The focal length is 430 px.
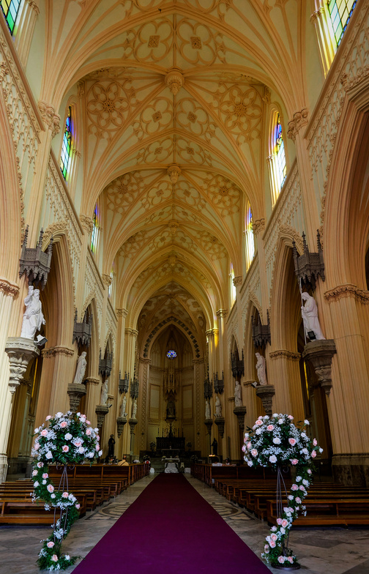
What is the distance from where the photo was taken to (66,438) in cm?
505

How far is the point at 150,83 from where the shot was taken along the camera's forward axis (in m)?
19.6

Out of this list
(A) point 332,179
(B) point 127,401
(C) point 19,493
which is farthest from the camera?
(B) point 127,401

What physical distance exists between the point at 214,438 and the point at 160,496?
1825cm

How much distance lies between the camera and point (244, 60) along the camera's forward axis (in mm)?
16842

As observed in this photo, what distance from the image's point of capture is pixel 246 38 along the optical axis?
1597cm

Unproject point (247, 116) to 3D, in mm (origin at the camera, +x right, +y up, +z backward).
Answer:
(2802, 7695, -19978)

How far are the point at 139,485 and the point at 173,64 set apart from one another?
681 inches

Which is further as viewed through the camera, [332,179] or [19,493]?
[332,179]

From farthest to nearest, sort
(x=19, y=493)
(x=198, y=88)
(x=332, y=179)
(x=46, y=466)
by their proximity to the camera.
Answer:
1. (x=198, y=88)
2. (x=332, y=179)
3. (x=19, y=493)
4. (x=46, y=466)

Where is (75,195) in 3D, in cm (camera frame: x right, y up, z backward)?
(-466, 391, -1851)

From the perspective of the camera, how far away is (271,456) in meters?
5.18

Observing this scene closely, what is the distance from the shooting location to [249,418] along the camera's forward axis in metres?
20.3

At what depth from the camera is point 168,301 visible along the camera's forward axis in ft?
134

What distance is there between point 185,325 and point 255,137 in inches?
973

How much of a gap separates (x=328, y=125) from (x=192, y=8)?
7788mm

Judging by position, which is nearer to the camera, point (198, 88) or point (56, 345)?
point (56, 345)

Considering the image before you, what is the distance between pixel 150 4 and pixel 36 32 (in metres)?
4.63

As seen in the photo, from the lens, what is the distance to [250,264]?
22291 millimetres

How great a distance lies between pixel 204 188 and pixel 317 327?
15.3m

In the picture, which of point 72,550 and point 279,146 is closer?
point 72,550

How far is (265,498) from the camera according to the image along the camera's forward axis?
8097 mm

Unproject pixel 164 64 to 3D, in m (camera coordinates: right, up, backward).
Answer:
(-0.87, 9.36, -18.63)
